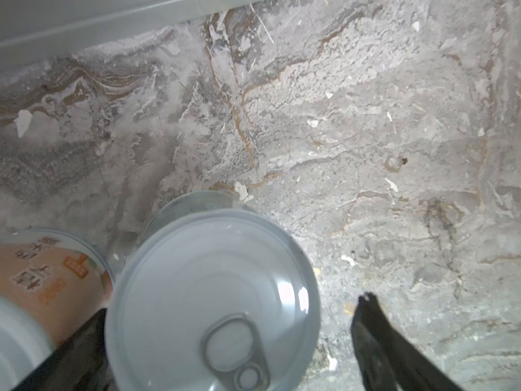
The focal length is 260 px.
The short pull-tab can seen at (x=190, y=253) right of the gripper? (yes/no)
No.
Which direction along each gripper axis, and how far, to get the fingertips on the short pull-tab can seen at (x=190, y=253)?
Left: 0.5 inches, up: 1.0 inches, forward: 0.2 inches.
